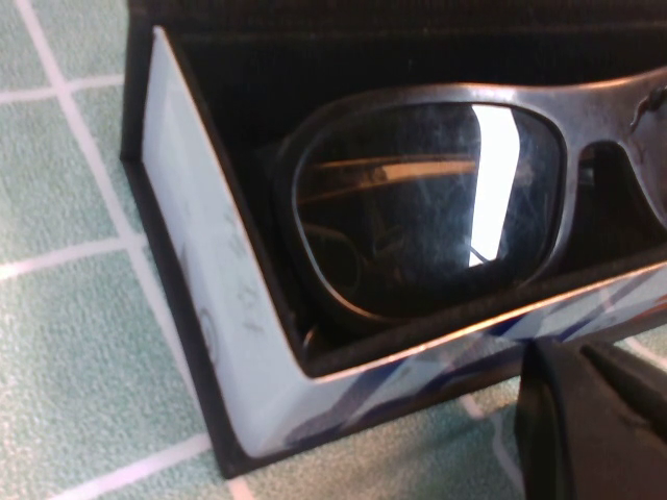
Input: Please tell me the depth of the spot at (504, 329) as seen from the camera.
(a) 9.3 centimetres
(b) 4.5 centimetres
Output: a
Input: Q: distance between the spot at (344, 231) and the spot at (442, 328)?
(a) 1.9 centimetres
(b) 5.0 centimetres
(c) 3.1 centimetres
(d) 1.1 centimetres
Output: c
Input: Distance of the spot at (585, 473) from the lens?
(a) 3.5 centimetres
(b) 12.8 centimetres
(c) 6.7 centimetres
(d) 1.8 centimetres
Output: c
